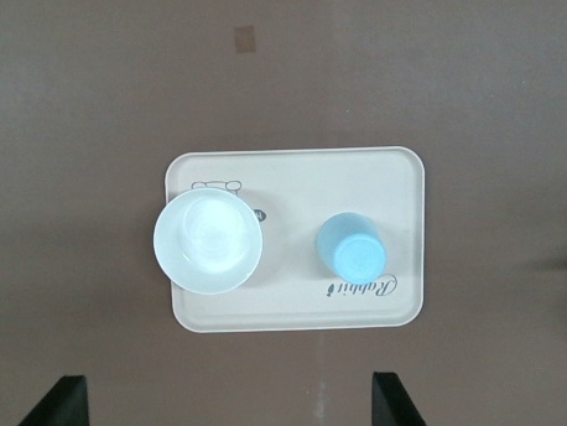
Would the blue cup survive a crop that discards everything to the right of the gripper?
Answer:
No
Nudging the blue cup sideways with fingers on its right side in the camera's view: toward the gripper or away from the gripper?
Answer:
Toward the gripper
